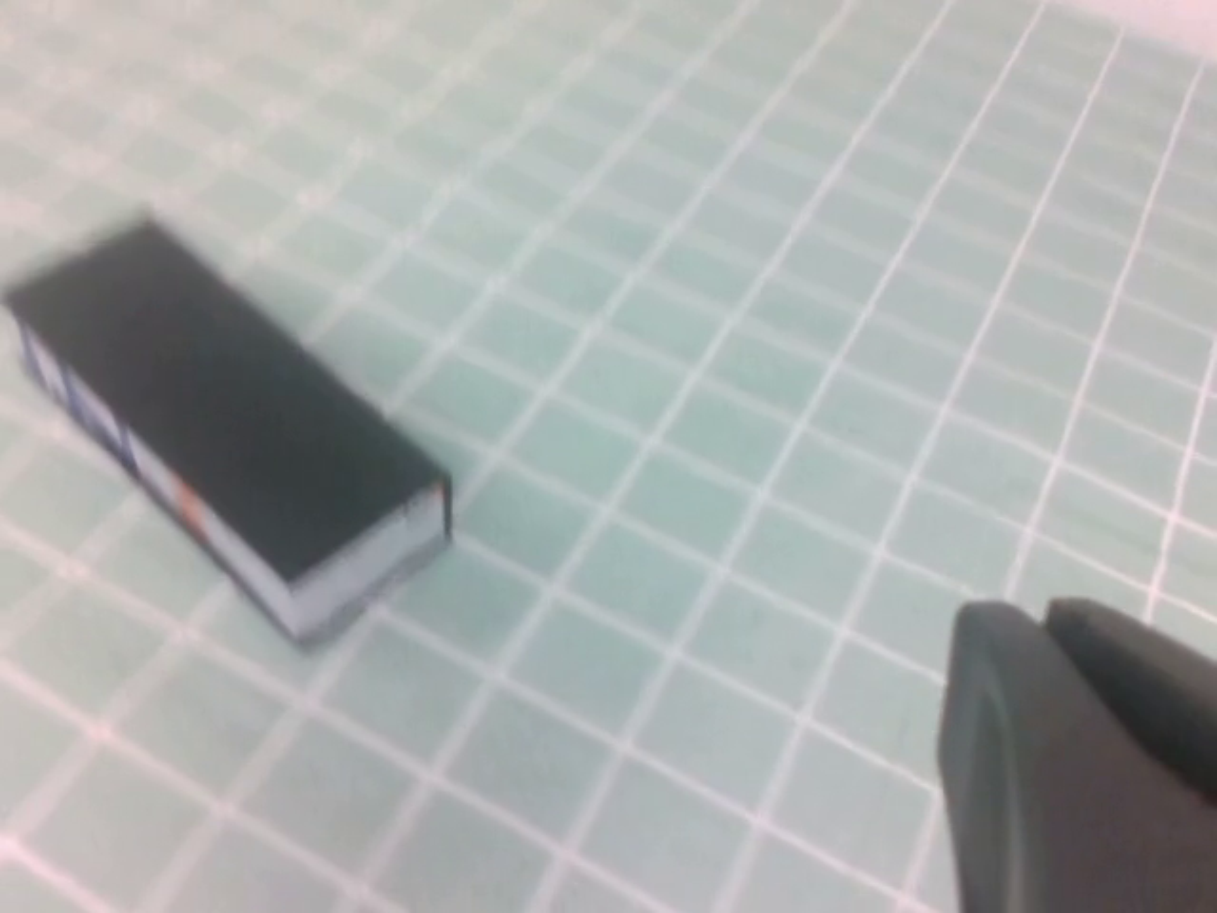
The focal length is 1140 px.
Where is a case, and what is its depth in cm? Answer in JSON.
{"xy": [219, 425], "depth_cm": 39.5}
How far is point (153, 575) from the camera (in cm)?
39.9
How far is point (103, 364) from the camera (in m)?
0.406
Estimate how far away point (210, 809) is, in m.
0.350
